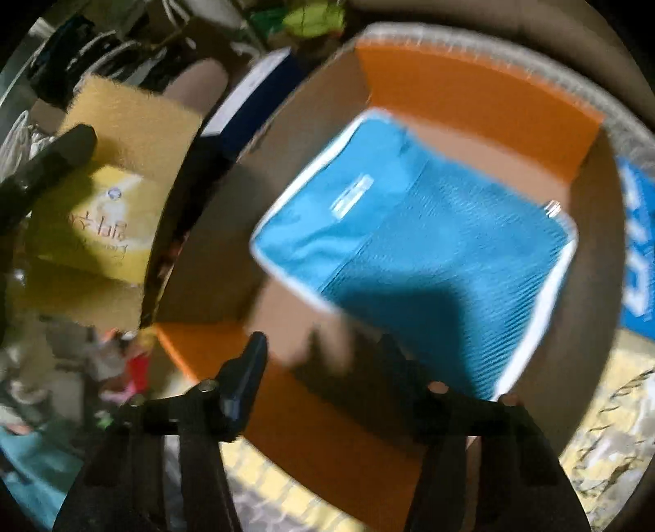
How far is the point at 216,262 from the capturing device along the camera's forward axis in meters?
0.178

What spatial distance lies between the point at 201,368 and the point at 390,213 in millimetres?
167

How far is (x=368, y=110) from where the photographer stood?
0.227 meters

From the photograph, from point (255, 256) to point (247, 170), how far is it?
7.3 cm

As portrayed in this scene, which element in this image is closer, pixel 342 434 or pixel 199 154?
pixel 342 434

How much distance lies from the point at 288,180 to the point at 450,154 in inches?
5.83

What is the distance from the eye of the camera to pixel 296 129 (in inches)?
6.96

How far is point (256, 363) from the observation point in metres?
0.093

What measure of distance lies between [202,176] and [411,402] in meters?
0.817

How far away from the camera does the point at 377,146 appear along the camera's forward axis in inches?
7.41

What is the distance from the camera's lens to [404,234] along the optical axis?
16.9 cm

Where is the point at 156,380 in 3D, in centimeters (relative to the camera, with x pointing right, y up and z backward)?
(-20.6, -13.8, -24.4)

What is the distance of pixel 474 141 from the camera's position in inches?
7.21

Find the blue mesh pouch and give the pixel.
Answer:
[418, 229]

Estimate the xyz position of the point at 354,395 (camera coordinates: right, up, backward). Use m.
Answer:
(0.025, -0.093, -0.172)

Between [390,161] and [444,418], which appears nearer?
[444,418]

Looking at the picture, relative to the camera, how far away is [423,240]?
162mm

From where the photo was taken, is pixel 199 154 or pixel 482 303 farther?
pixel 199 154
